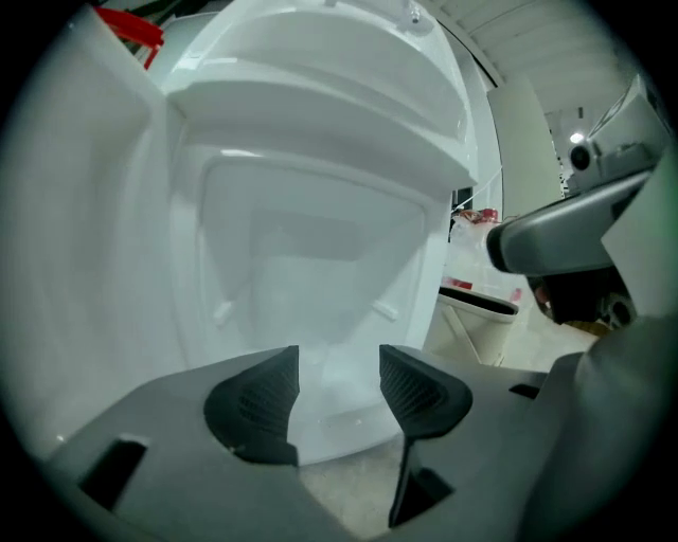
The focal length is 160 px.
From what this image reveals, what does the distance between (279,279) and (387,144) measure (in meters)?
0.259

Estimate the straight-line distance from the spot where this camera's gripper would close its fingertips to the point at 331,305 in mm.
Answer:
218

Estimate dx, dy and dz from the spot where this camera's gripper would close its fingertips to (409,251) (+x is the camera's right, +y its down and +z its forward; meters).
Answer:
(0.084, -0.077, 0.090)

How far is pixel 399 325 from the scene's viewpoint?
21.3 centimetres

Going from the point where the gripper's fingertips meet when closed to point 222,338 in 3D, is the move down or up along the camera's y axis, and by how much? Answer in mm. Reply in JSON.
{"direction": "down", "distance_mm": 31}

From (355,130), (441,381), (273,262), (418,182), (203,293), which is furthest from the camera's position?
(273,262)

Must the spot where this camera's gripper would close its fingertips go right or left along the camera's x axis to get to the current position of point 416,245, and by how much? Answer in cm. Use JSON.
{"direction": "right", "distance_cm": 8.8}

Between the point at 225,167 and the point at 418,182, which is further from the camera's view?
the point at 418,182

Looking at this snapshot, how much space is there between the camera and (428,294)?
192 millimetres

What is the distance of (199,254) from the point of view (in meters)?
0.108

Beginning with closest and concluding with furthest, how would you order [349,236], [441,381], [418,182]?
[441,381], [418,182], [349,236]

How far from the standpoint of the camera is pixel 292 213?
0.265 meters

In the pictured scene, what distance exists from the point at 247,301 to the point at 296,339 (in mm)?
127

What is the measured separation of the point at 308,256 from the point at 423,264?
0.643 feet

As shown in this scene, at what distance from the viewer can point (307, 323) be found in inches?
12.39

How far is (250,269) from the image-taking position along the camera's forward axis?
0.258 m

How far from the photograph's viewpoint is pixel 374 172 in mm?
131

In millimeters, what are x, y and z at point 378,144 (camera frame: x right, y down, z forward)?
(32, -101, 108)

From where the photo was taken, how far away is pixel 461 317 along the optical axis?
0.871 ft

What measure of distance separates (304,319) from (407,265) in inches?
8.67

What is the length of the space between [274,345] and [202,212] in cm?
28.2

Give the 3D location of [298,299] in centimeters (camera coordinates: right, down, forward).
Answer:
(-7.9, 5.7, 30.0)

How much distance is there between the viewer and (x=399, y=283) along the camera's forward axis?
8.58 inches

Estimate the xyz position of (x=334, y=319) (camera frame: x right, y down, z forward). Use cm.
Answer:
(-1.1, 10.6, 33.2)

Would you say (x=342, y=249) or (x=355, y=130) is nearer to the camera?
(x=355, y=130)

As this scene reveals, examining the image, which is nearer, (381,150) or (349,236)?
(381,150)

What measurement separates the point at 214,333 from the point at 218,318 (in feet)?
0.059
